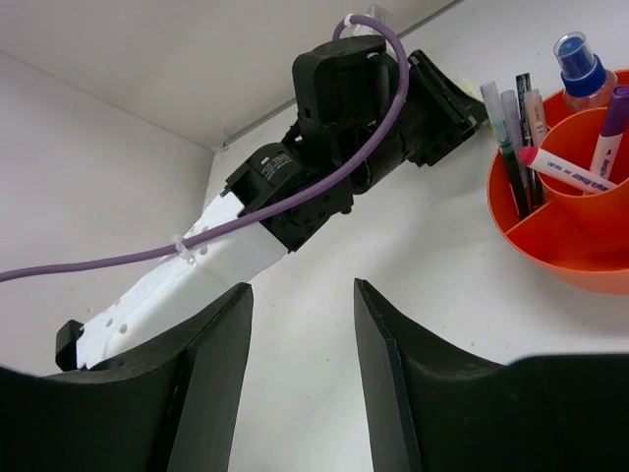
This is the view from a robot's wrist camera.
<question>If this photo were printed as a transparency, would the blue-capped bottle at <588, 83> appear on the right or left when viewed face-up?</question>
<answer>Right.</answer>
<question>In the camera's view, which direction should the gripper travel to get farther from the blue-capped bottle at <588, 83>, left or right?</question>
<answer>Left.</answer>
